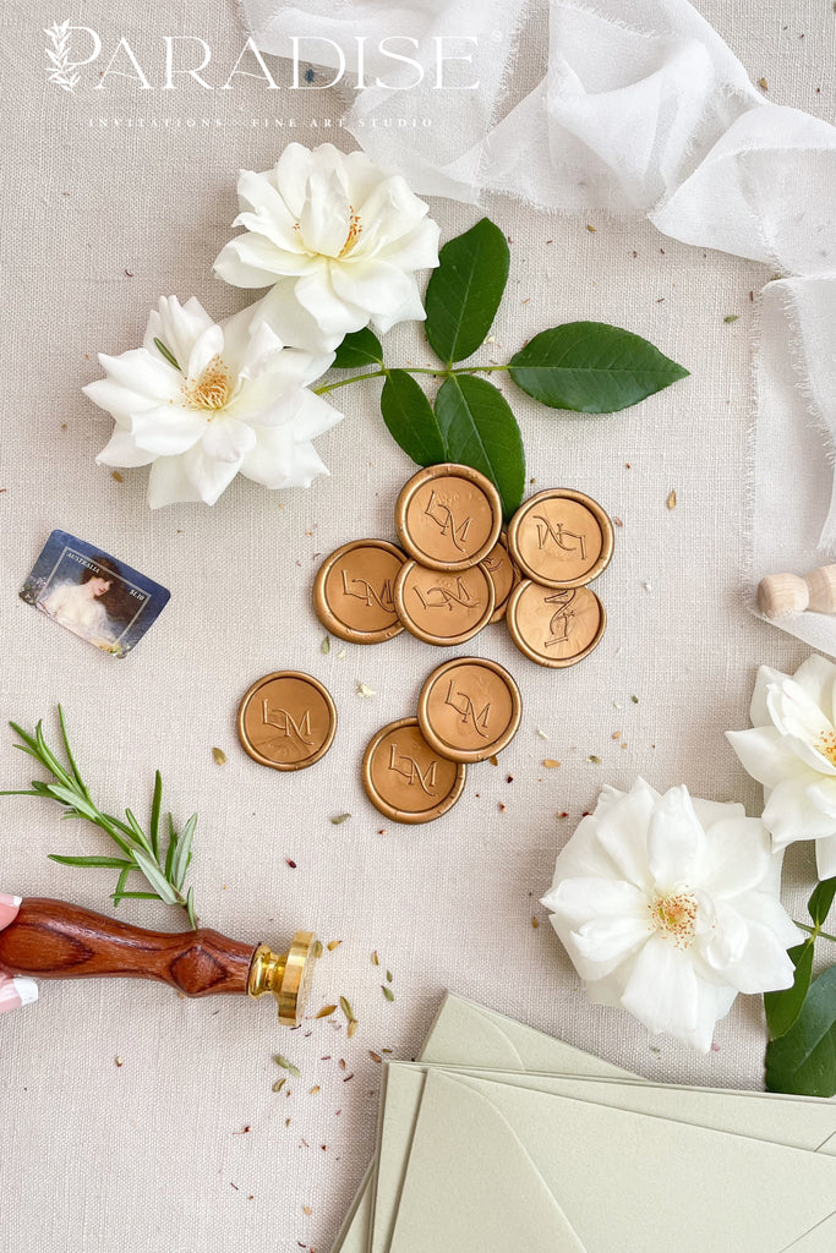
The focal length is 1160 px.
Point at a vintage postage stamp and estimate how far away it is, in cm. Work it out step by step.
Location: (93, 594)
Endpoints: (36, 562), (151, 624)
Apparent span = √((151 − 36)² + (624 − 562)²) = 131 px
Actual span ≈ 3.5 cm
Depth = focal length × actual span / apparent span = 1160 × 3.5 / 131 = 31.0 cm
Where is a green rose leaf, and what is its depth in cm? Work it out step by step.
Location: (591, 367)
Endpoints: (509, 366), (687, 371)
Apparent span = √((687 − 509)² + (371 − 366)²) = 178 px
Actual span ≈ 4.6 cm
Depth = focal length × actual span / apparent span = 1160 × 4.6 / 178 = 30.0 cm
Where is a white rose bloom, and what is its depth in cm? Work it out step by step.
Location: (671, 907)
Endpoints: (597, 802), (736, 995)
Apparent span = √((736 − 597)² + (995 − 802)²) = 238 px
Actual span ≈ 5.7 cm
Depth = focal length × actual span / apparent span = 1160 × 5.7 / 238 = 27.8 cm
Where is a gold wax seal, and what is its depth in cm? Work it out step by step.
Location: (561, 537)
Endpoints: (509, 525), (612, 552)
Apparent span = √((612 − 509)² + (552 − 525)²) = 106 px
Actual span ≈ 2.7 cm
Depth = focal length × actual span / apparent span = 1160 × 2.7 / 106 = 29.5 cm
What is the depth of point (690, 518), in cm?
30.6
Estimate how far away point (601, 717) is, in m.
0.306
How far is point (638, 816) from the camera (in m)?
0.282
